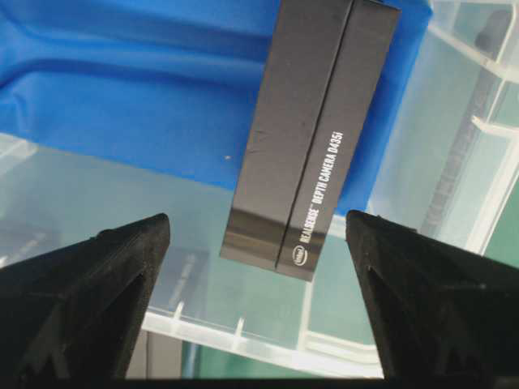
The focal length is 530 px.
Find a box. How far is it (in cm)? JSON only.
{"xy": [312, 137], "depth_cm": 25.1}
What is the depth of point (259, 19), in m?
0.311
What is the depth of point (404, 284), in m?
0.113
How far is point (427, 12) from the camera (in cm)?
29.1
